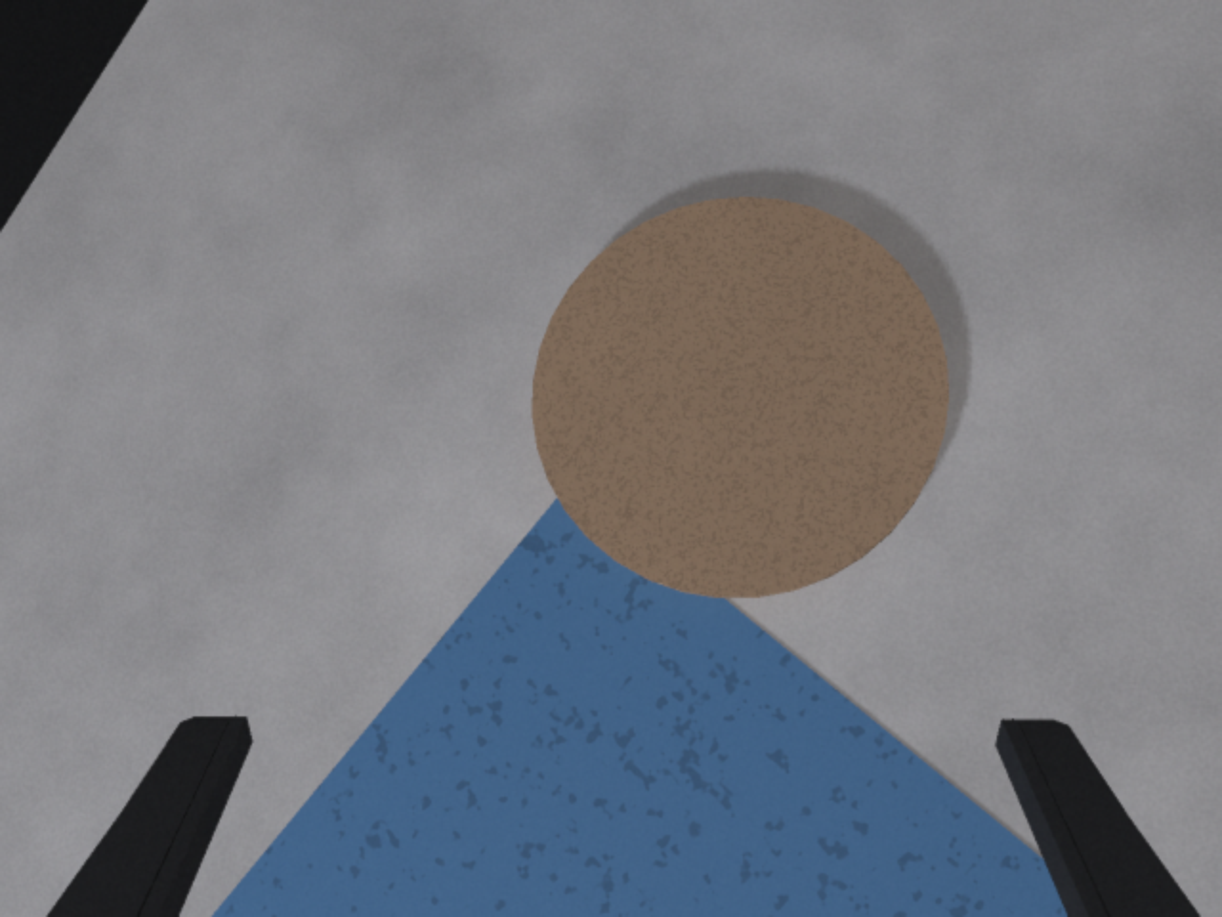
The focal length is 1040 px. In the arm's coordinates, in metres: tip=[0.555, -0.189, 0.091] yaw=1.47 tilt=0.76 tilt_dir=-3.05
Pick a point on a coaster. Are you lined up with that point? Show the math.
Coaster: pixel (739, 398)
Where the gripper would land if lowered straight down: (712, 715)
Offset right in the picture ≈ 0.008 m
Offset up in the picture ≈ 0.065 m
Picture right, in the arm's axes = (cos(yaw), sin(yaw)) = (cos(1.47), sin(1.47)) = (0.101, 0.995)
Picture up, in the arm's axes = (-sin(yaw), cos(yaw)) = (-0.995, 0.101)
Move = offset right · picture right + offset up · picture up = 0.008 · (0.101, 0.995) + 0.065 · (-0.995, 0.101) = (-0.064, 0.015) m
Goal = tip + move = (0.555, -0.189) + (-0.064, 0.015) = (0.491, -0.174) m
Distance to move = √((-0.064)² + 0.015²) = 0.066 m
Lined up (within 0.02 m)? 0.066 ≥ 0.02, so no
